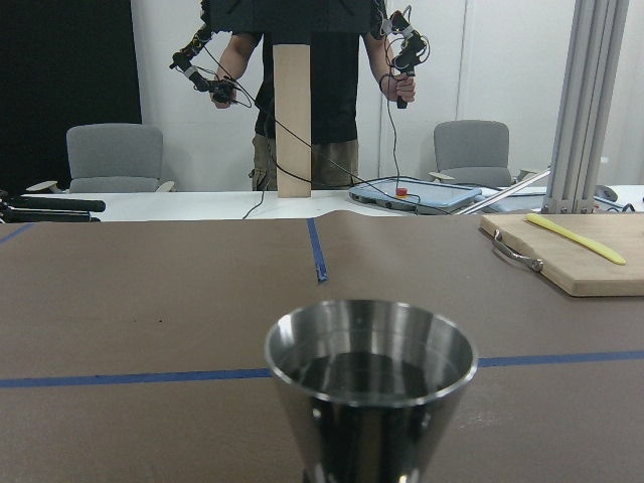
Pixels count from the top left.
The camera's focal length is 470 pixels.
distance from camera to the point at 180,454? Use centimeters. Along the camera's viewing axis, the point at 180,454 is 25.2 centimeters out.
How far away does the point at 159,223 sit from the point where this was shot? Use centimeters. Relative to the camera, the point at 159,223 sits at a depth of 67.8 centimeters.
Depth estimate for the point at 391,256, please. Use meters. The point at 391,256 lies at roughly 0.549 meters from the camera.
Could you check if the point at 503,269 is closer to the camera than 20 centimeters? No.
